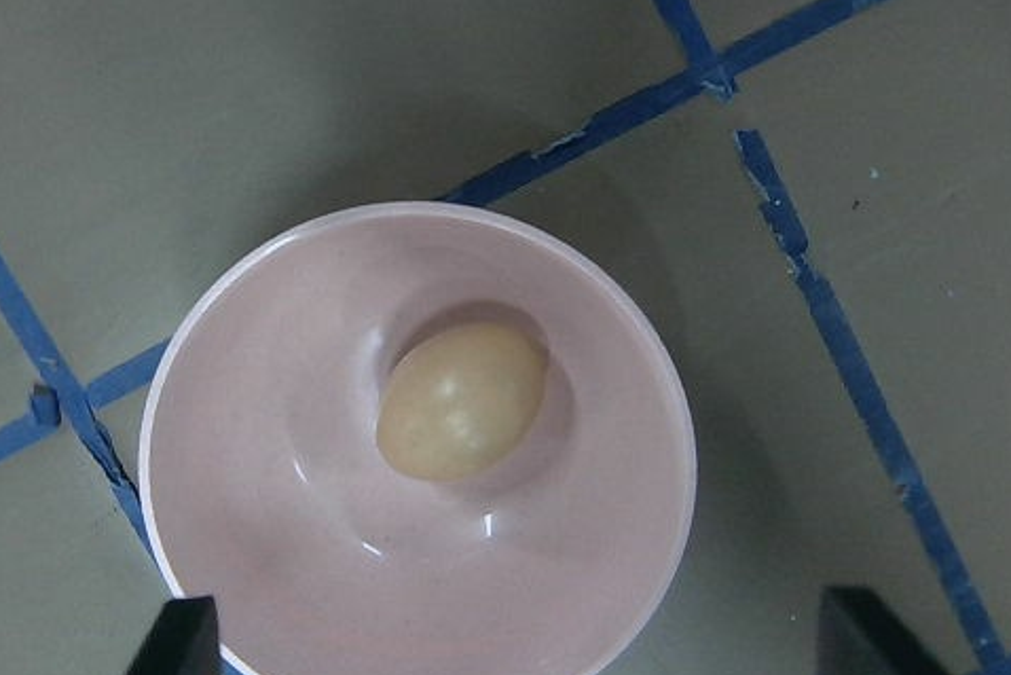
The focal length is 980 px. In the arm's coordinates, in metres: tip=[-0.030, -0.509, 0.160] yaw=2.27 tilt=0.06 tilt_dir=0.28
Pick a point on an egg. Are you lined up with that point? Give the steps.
Egg: pixel (464, 392)
Going straight down, the gripper lands at: (488, 393)
Offset right in the picture ≈ -0.007 m
Offset up in the picture ≈ -0.001 m
Picture right, in the arm's axes = (cos(yaw), sin(yaw)) = (cos(2.27), sin(2.27)) = (-0.644, 0.765)
Picture up, in the arm's axes = (-sin(yaw), cos(yaw)) = (-0.765, -0.644)
Move = offset right * picture right + offset up * picture up = -0.007 * (-0.644, 0.765) + (-0.001) * (-0.765, -0.644) = (0.005, -0.005) m
New position = tip + move = (-0.030, -0.509) + (0.005, -0.005) = (-0.025, -0.514) m
Length of the move = sqrt(0.005^2 + (-0.005)^2) = 0.007 m
Lined up (within 0.02 m)? 0.007 < 0.02, so yes
